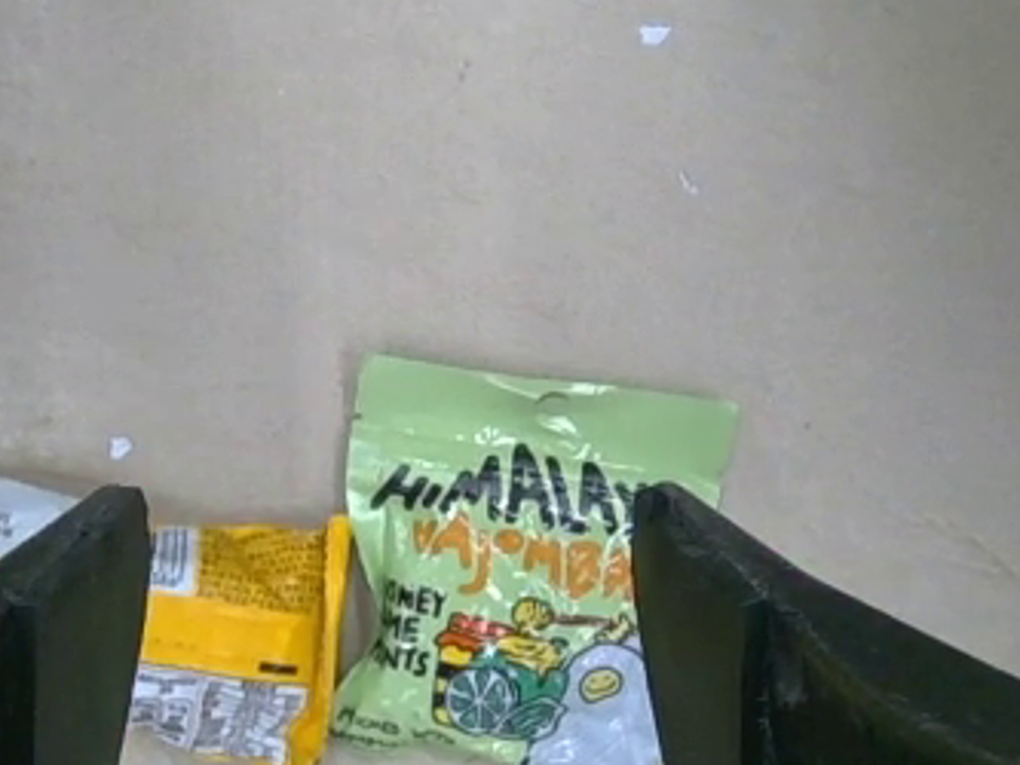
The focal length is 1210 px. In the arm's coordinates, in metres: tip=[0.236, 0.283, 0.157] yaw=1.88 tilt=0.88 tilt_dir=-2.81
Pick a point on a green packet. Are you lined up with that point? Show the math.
Green packet: at (494, 485)
Where the gripper would land, going straight down: (410, 438)
Gap right in the picture ≈ 0.020 m
Gap up in the picture ≈ -0.012 m
Picture right, in the arm's axes = (cos(yaw), sin(yaw)) = (cos(1.88), sin(1.88)) = (-0.304, 0.953)
Picture up, in the arm's axes = (-sin(yaw), cos(yaw)) = (-0.953, -0.304)
Move = gap right · picture right + gap up · picture up = 0.020 · (-0.304, 0.953) + (-0.012) · (-0.953, -0.304) = (0.005, 0.023) m
Target = tip + move = (0.236, 0.283) + (0.005, 0.023) = (0.241, 0.306) m
Length of the move = √(0.005² + 0.023²) = 0.024 m
Lined up (within 0.02 m)? 0.024 ≥ 0.02, so no
